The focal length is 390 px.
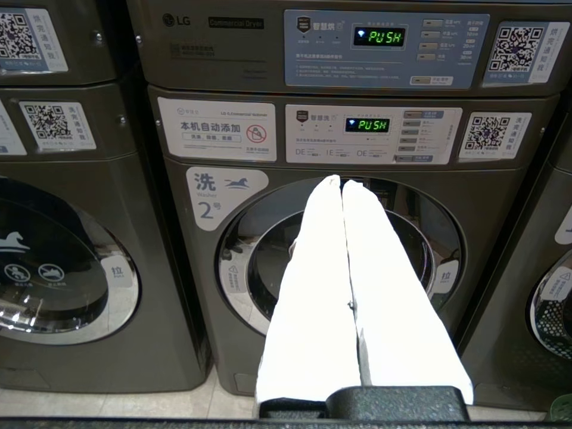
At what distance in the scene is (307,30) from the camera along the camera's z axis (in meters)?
0.54

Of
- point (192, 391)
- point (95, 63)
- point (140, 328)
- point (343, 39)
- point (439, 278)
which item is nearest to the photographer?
point (343, 39)

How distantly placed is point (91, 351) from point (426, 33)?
1.10 m

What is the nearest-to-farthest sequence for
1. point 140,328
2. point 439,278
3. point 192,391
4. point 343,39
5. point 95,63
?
point 343,39 → point 95,63 → point 439,278 → point 140,328 → point 192,391

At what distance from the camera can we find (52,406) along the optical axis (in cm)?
122.0

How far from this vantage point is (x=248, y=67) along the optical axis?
1.907ft

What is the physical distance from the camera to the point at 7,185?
753 mm

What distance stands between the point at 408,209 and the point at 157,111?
478mm

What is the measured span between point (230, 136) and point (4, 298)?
0.75 m

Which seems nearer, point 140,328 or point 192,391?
point 140,328

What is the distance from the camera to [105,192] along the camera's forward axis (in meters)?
0.76

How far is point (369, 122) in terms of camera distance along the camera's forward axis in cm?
62.2

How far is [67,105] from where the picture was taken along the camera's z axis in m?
0.65

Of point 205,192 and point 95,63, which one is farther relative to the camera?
point 205,192

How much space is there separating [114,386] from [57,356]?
201 mm

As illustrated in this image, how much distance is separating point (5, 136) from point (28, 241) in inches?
10.62

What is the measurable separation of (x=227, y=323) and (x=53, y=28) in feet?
2.32

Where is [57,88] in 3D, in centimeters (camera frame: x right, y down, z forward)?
(-35.4, -19.6, 63.0)

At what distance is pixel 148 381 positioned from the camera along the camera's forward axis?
119.3 cm

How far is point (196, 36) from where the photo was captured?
561 millimetres

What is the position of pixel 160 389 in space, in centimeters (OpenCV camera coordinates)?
(-38.6, 54.2, 122.6)

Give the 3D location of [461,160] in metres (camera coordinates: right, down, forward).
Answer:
(0.304, -0.093, 0.666)

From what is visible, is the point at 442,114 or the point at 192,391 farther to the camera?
the point at 192,391
